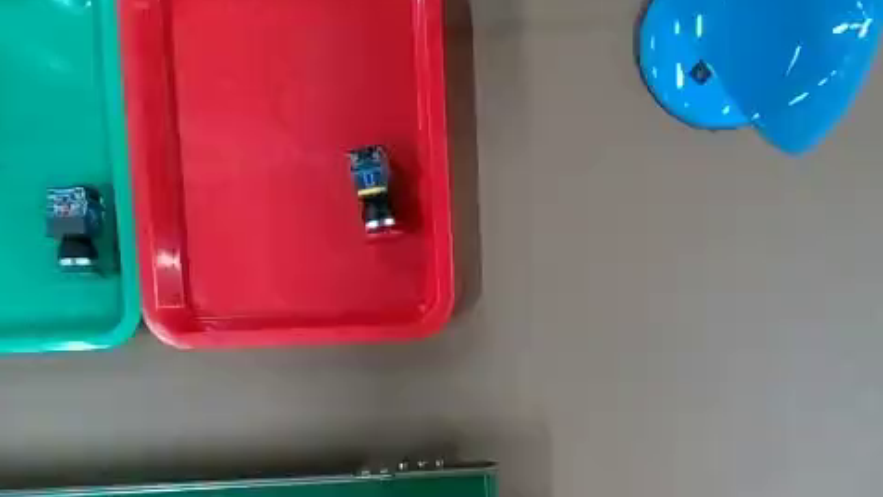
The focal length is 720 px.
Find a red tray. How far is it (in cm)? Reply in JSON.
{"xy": [282, 54], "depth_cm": 61.0}
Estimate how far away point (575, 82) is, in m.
0.61
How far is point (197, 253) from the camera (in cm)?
62.5
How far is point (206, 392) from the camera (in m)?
0.64
